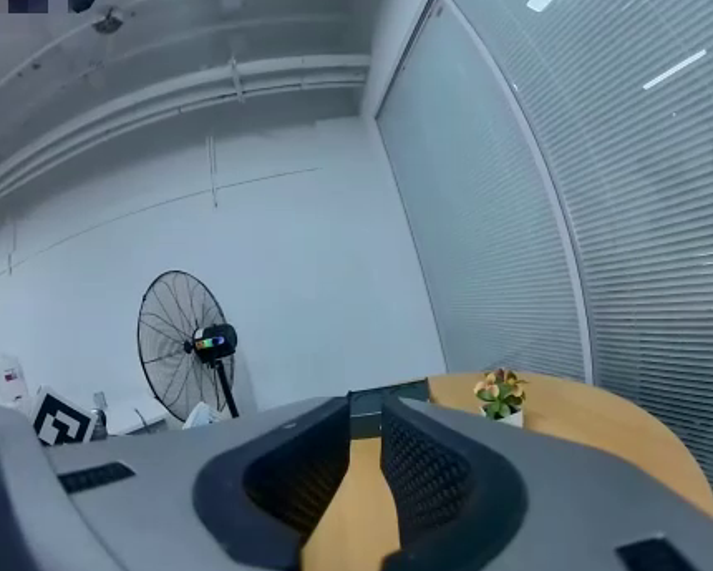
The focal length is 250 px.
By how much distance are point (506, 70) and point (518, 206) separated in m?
0.546

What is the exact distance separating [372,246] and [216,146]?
167.2cm

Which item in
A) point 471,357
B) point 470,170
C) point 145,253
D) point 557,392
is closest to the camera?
point 557,392

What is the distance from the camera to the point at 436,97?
1100 mm

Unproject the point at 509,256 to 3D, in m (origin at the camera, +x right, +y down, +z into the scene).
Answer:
(0.667, -0.122, 0.979)

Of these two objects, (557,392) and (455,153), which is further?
(455,153)

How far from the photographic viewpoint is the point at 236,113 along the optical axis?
198.3 centimetres

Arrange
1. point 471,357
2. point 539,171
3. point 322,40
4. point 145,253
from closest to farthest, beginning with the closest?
point 539,171, point 471,357, point 145,253, point 322,40

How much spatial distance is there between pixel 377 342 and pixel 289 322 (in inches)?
26.18

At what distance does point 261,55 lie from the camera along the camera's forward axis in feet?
6.052

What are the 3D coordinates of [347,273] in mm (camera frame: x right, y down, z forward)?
(-69, -93, 1884)

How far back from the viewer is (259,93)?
1637mm

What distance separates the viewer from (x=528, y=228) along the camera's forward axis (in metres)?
0.847

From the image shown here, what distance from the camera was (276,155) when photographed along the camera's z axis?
77.94 inches

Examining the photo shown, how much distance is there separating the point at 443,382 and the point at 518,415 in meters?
0.374

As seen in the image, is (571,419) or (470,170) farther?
(470,170)

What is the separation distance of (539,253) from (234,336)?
147.5cm

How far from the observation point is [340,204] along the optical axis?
1953mm

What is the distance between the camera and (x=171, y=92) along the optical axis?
131.0 cm

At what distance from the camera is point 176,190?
1821 millimetres

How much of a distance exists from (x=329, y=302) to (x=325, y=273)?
0.225 meters

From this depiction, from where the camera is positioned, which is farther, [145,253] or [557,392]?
[145,253]

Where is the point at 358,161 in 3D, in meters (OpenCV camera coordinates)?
(0.015, -1.067, 2.023)
